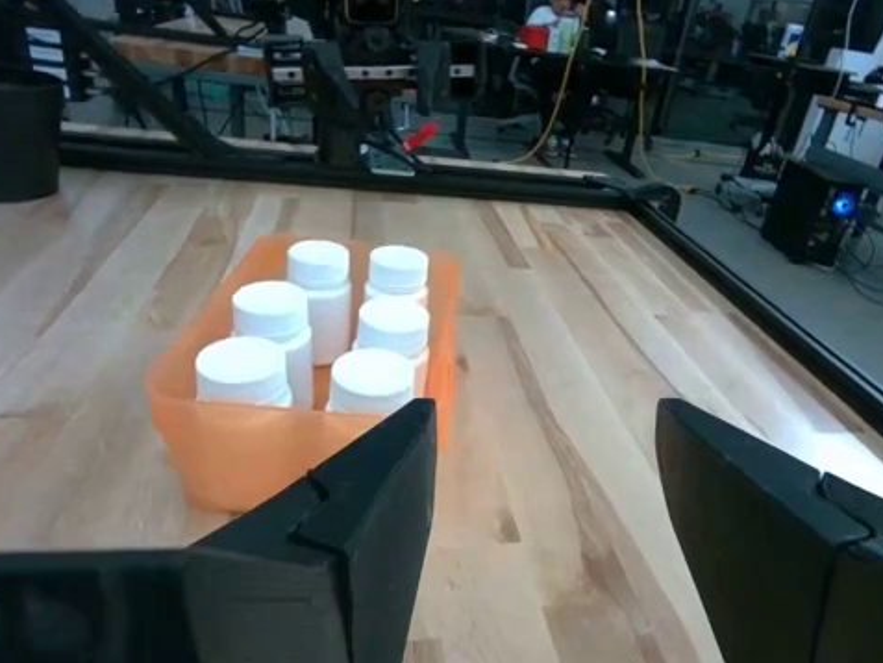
Gripper needs to go left or right to reach the white bottle at column 315, row 267? Left.
Left or right of the claw is the basket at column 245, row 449? Left.
What is the forward (approach-axis) distance from the jaw tips to the white bottle at column 315, row 267, in mm? ~230 mm.
How far above or below the gripper's pointing line does the basket sit in the in-hand camera, in mm? 71 mm down.
How far is the basket in front of your fingers, counting only the gripper's forward direction, in mm? ~110 mm.
